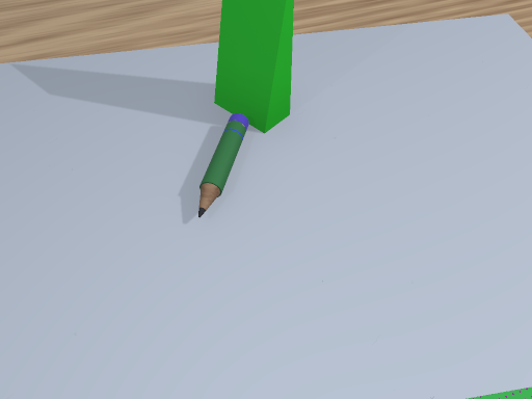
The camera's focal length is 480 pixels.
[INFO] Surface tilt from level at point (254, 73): 77°
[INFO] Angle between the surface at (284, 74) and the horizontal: 90°
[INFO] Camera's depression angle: 50°
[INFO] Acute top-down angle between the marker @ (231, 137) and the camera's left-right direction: 77°
